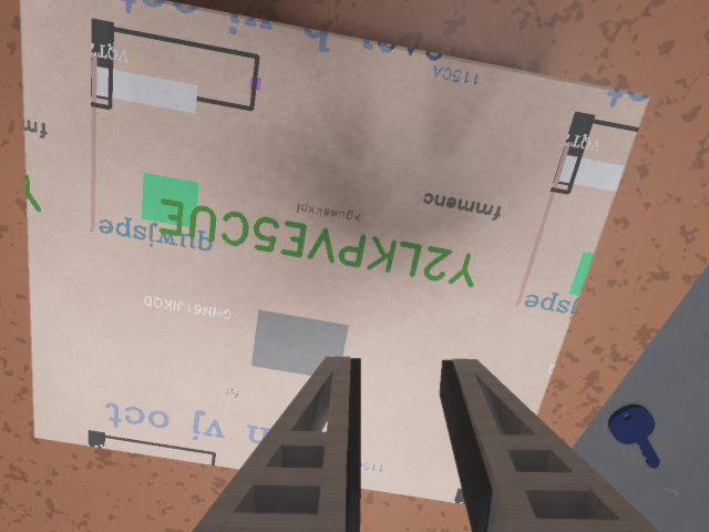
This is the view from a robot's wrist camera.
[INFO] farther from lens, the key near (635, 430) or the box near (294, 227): key
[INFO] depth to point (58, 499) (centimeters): 28
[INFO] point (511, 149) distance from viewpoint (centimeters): 13
